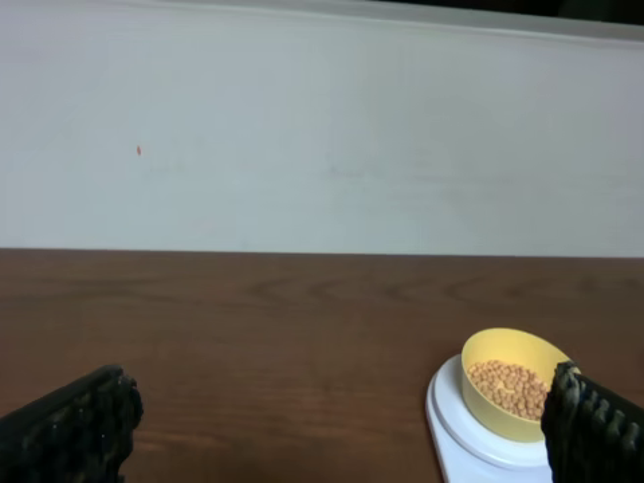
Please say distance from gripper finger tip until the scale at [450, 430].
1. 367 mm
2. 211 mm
1
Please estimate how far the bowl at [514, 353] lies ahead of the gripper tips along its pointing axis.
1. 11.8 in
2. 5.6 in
1
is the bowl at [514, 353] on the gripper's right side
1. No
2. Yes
2
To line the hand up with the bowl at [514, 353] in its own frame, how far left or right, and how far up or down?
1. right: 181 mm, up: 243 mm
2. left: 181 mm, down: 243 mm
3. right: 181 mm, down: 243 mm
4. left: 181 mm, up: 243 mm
3
